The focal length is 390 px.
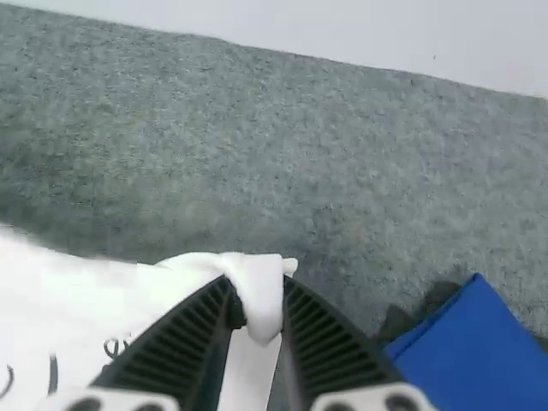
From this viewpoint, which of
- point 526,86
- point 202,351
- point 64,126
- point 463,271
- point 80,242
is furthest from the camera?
point 526,86

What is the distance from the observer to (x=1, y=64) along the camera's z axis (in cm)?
27.3

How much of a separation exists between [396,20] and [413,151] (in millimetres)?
119

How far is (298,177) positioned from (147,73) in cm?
14.4

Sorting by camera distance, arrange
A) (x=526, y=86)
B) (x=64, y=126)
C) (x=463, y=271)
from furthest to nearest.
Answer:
(x=526, y=86)
(x=463, y=271)
(x=64, y=126)

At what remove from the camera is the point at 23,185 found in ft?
0.790

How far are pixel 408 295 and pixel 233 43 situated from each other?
25.7 cm

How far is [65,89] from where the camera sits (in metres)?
0.278

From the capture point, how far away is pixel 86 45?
0.985 ft

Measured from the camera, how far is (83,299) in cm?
15.8

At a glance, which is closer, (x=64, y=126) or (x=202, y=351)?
(x=202, y=351)

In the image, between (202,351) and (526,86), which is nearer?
(202,351)

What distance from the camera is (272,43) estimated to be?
35.2 centimetres

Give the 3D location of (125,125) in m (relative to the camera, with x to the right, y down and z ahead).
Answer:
(-0.112, -0.058, 0.278)

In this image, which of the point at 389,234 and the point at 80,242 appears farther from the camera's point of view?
the point at 389,234

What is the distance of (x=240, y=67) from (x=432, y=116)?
0.186m

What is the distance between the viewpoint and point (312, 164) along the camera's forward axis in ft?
1.004

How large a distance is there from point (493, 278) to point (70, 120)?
0.335 meters

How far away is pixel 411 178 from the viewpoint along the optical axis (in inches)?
12.89

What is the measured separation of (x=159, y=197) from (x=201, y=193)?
28 mm

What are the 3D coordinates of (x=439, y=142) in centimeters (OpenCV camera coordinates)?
(14.4, -5.8, 35.5)

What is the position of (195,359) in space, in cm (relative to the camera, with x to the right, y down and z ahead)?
(-2.0, 3.5, 8.8)

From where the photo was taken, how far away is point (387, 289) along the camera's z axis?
10.83 inches
